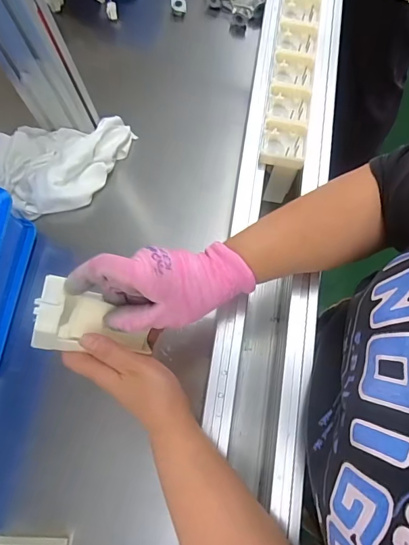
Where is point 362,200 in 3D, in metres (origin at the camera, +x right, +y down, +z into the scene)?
(0.143, -0.064, 0.350)

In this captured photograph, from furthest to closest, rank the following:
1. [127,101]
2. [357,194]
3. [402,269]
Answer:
[127,101]
[357,194]
[402,269]

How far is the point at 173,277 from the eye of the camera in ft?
1.04

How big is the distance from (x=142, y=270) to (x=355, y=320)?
171 mm

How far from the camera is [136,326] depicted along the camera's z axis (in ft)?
1.09

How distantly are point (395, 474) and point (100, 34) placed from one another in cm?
86.0

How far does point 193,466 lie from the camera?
306 mm

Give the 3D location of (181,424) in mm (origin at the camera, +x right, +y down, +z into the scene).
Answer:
(-19, 127, 321)

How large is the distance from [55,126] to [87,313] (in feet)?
1.36

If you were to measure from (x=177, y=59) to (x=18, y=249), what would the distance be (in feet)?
1.65

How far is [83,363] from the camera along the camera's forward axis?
340 millimetres

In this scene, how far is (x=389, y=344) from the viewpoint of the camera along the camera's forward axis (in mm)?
245

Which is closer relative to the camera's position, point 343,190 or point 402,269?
point 402,269

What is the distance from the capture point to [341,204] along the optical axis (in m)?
0.36

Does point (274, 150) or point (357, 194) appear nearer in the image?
point (357, 194)

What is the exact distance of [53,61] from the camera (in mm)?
513

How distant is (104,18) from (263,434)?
2.571ft

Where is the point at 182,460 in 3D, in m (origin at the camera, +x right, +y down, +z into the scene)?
(-0.017, 0.152, 0.308)

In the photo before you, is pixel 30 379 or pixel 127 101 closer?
pixel 30 379

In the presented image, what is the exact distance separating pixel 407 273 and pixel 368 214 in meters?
0.11

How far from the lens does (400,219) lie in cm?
32.5

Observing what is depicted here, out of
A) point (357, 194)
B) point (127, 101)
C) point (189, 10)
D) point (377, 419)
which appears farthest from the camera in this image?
point (127, 101)

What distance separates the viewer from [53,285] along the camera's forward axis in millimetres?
324
